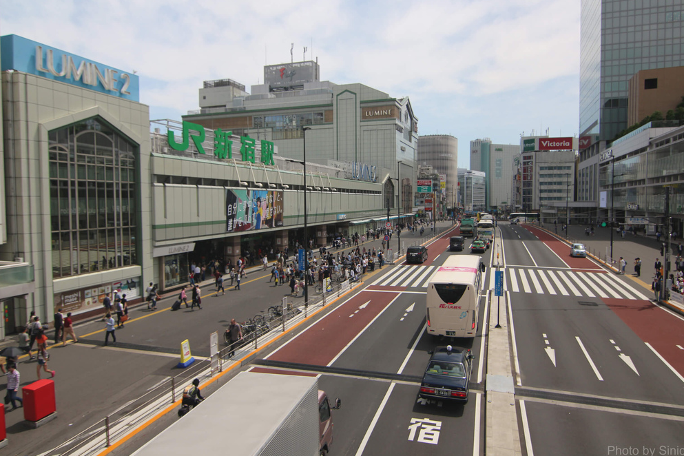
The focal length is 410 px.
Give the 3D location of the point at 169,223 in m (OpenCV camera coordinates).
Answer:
(-12.03, -0.31, 28.50)

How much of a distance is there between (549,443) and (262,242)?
120 ft

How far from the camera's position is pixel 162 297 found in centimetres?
2792

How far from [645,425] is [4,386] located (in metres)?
21.0

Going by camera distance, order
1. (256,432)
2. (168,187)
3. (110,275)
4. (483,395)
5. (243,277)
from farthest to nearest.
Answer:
1. (243,277)
2. (168,187)
3. (110,275)
4. (483,395)
5. (256,432)

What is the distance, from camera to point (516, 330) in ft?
67.4

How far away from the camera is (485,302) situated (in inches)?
1037

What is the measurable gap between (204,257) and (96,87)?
15.7m

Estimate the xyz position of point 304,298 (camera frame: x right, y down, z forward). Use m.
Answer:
(-2.27, 4.31, 24.95)

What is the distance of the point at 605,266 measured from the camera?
41.9m

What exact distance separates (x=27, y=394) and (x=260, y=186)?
96.5 feet

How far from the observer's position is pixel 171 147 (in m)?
29.9

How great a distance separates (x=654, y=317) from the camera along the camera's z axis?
900 inches

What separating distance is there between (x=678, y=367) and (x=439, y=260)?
3000 cm

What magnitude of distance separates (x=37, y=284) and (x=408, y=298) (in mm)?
20997

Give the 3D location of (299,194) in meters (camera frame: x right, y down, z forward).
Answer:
(-4.84, -3.84, 46.97)

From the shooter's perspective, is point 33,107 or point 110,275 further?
point 110,275

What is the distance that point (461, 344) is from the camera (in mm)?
18317

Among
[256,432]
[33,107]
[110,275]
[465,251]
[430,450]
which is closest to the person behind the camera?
[256,432]

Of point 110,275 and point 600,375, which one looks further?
point 110,275

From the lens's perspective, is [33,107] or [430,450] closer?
[430,450]

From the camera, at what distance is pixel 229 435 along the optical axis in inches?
252

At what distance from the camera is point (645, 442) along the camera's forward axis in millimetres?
10715
